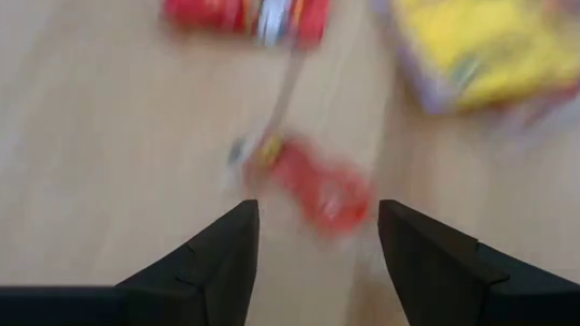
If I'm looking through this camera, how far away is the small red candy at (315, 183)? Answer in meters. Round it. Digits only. 0.14
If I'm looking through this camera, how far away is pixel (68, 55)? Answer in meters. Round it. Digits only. 0.15
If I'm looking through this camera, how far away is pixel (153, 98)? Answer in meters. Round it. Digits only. 0.15
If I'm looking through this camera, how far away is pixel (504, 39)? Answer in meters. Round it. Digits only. 0.15
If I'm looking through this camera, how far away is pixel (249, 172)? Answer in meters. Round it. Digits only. 0.14
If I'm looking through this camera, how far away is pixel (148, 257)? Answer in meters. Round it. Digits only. 0.13
